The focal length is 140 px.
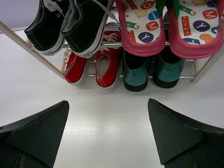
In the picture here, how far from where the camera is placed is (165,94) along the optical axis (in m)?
0.42

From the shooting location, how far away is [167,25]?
0.956 ft

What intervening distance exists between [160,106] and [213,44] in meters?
0.17

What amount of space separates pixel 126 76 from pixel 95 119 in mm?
174

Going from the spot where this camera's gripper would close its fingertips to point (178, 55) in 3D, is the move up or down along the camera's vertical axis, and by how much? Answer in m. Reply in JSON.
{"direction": "up", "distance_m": 0.071}

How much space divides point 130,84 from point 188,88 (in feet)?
0.61

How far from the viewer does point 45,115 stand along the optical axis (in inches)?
3.92

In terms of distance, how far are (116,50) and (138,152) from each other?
0.30 meters

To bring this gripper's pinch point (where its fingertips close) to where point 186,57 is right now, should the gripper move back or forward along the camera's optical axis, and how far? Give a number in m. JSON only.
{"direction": "forward", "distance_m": 0.088}

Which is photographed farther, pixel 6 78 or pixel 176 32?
pixel 6 78

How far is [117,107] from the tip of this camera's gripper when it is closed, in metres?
0.29

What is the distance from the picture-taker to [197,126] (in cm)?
7.4

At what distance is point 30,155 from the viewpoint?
81mm

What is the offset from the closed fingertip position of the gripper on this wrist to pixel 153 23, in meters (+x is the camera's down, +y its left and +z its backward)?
(-0.131, -0.079, -0.100)

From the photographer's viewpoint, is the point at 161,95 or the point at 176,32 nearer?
the point at 176,32

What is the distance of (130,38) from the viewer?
0.808 ft

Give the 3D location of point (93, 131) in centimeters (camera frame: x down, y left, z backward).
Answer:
(14.3, 5.9, -42.5)

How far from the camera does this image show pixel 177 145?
0.267 ft

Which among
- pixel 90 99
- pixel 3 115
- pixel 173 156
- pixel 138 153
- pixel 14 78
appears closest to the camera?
pixel 173 156

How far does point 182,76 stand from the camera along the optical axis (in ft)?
1.38

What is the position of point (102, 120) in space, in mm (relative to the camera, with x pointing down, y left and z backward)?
(110, 32, -433)

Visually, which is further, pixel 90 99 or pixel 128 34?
pixel 90 99

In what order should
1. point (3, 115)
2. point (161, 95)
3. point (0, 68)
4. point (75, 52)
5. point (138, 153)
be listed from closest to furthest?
1. point (75, 52)
2. point (138, 153)
3. point (161, 95)
4. point (3, 115)
5. point (0, 68)

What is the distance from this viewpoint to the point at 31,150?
8.2 centimetres

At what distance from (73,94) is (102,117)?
0.14 m

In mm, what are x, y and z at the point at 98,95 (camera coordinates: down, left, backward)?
(36, 49, -467)

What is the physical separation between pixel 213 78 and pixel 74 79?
42.4 cm
